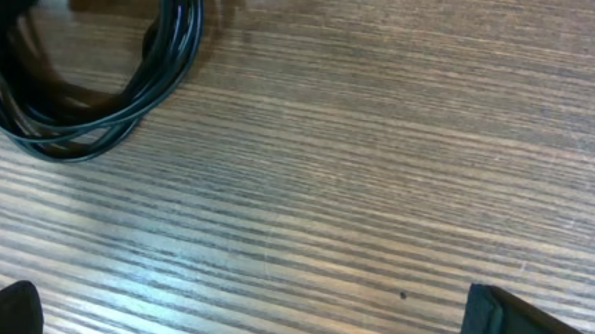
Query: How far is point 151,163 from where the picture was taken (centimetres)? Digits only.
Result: 19.6
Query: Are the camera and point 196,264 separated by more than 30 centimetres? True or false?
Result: False.
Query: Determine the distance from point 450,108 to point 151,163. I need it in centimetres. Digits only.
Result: 12.6
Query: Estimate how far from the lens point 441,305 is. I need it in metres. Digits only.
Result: 0.181
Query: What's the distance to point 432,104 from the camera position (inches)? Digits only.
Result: 6.6
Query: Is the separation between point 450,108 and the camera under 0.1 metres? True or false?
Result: False.
